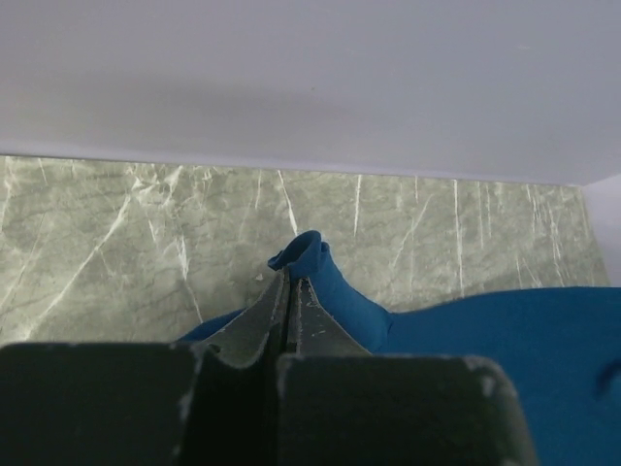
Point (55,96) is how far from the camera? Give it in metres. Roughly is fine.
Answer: Roughly 0.21 m.
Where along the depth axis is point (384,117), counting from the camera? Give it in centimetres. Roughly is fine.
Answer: Roughly 30 cm.
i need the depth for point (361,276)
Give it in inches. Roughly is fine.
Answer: Roughly 14 in.
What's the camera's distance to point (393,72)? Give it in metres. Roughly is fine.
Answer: Roughly 0.24 m.
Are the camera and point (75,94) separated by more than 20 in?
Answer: Nope.
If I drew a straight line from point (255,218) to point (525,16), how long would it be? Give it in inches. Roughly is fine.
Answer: Roughly 9 in.
